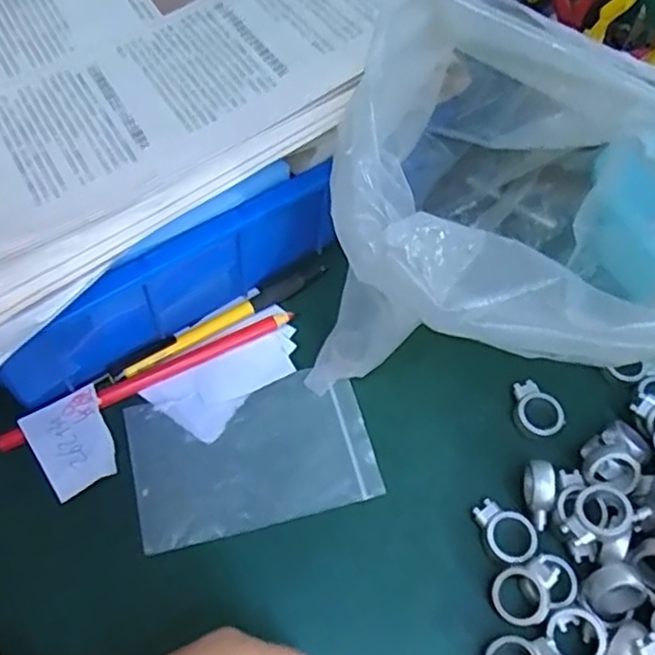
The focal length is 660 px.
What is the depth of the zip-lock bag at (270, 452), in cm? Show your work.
Edges: (133, 482), (365, 425)
Real size ≈ 12.7 cm
Apparent size = √((365 - 133)² + (482 - 425)²) = 239 px
Distance = focal length · real size / apparent size = 660 · 12.7 / 239 = 35.1 cm
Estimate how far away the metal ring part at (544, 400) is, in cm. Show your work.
Edges: (531, 379), (531, 436)
Real size ≈ 3.2 cm
Apparent size = 436 - 379 = 57 px
Distance = focal length · real size / apparent size = 660 · 3.2 / 57 = 37.1 cm
